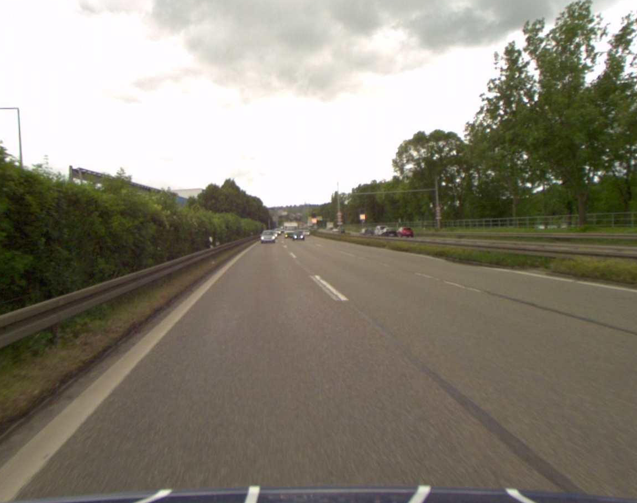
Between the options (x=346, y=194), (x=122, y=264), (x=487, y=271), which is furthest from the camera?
(x=346, y=194)

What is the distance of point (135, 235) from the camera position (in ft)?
37.9

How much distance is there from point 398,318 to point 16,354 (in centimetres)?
646

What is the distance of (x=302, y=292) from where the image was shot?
1348 centimetres

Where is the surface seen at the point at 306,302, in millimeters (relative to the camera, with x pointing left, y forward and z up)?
(364, 11862, -1172)

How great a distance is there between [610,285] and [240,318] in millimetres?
9816

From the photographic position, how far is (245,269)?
21262 millimetres

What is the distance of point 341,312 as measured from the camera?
33.6 feet

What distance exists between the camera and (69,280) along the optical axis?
8.46 meters

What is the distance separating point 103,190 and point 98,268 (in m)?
2.26

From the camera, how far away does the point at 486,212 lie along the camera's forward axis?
73.4 metres

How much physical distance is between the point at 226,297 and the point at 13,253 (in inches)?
256

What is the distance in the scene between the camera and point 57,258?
7.68 meters

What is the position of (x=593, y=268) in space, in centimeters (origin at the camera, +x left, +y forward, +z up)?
(-733, 1488, -43)

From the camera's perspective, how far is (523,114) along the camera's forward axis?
3681cm

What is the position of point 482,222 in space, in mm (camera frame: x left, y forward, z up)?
(-22340, 74273, 4206)

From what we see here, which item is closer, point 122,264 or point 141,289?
point 141,289

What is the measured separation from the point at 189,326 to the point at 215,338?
4.46ft

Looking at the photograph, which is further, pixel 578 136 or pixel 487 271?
pixel 578 136

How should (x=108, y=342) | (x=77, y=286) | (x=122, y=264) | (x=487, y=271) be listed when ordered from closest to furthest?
(x=108, y=342), (x=77, y=286), (x=122, y=264), (x=487, y=271)

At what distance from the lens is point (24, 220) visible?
22.1 ft

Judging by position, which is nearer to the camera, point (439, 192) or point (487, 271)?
point (487, 271)

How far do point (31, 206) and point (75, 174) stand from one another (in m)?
42.7
